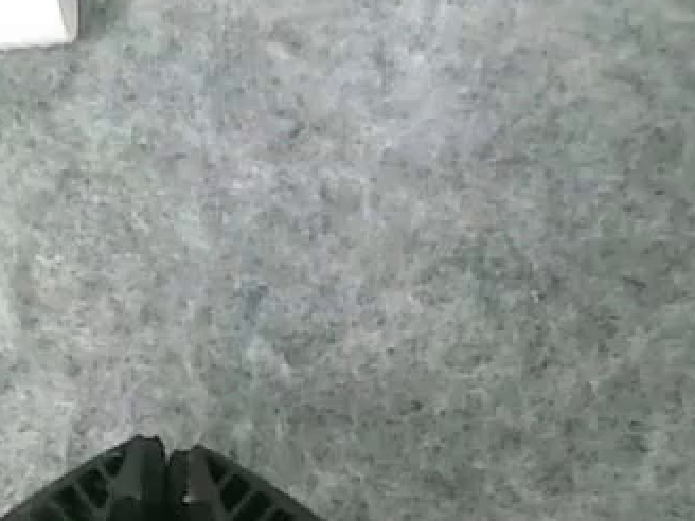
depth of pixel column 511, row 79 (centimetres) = 15
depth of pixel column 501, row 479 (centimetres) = 14
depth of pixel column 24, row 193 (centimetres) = 14
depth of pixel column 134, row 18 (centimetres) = 15
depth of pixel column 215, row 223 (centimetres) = 14
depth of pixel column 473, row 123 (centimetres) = 15
